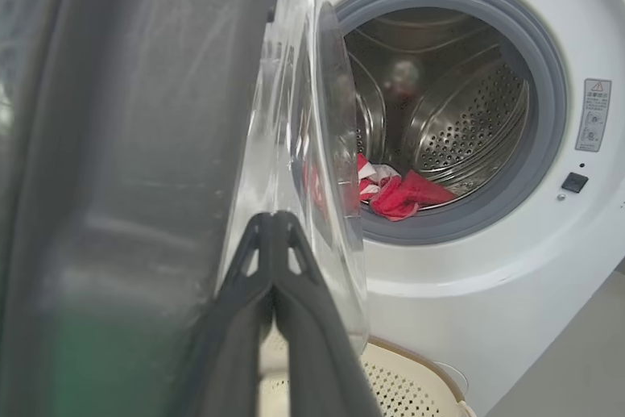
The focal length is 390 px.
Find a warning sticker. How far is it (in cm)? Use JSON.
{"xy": [596, 85], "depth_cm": 42.0}
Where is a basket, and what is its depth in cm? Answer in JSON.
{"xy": [420, 398], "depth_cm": 62.6}
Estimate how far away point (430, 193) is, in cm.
62.3
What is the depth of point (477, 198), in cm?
54.1
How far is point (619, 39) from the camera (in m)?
0.39
